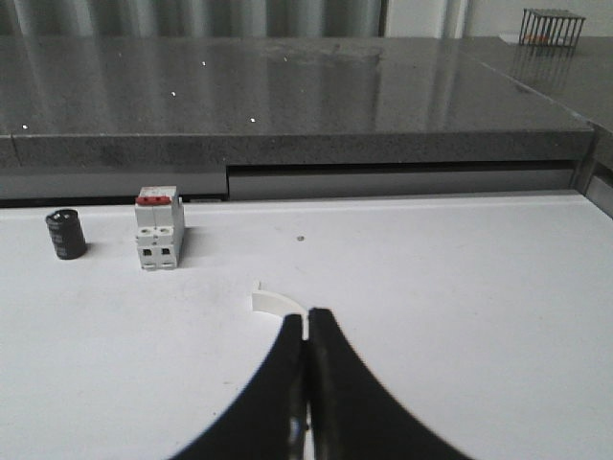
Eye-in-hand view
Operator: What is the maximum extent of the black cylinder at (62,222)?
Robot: 0.051 m.
